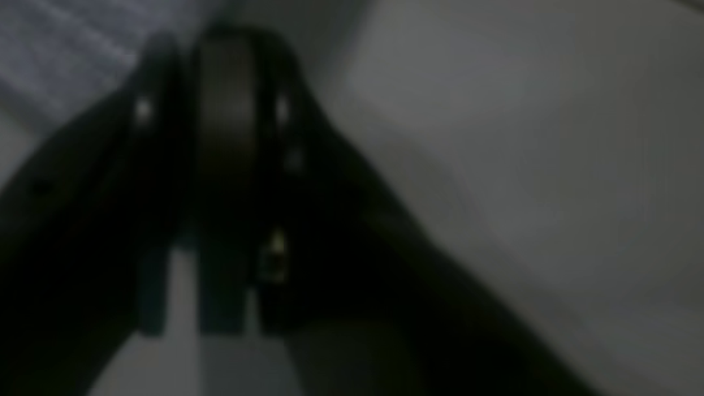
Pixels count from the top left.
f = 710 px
How far is the point at (381, 69) away from the point at (627, 308) (cm)? Digits only.
4.6
What's the distance to the point at (217, 140) from the camera position (cm)? Digits only.
8.8
Estimate, in the real 3D scene, the distance from the point at (579, 127) to the point at (217, 140). [cm] Digits only.
4.6
Which is nearer to the camera, would you say: the point at (102, 172) or the point at (381, 69)?
point at (102, 172)
The point at (627, 308) — depth (cm)? Digits only.
10.6
how far is the point at (590, 89) from the point at (423, 189) in real life
[cm] Digits only.
2.6
What's the distance from my viewpoint to the point at (423, 189) (cm)? Digits only.
10.7
